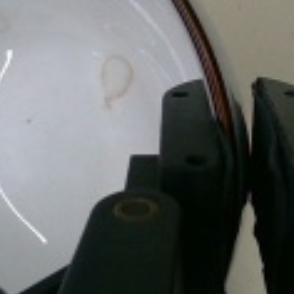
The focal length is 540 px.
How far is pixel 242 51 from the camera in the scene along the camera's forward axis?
17.1 cm

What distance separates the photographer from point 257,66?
17.1cm

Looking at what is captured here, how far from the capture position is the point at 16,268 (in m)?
0.164

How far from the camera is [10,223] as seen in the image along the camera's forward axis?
0.160 m

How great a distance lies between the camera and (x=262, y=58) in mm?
170

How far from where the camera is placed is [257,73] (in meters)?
0.171

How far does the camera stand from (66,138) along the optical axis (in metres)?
0.151
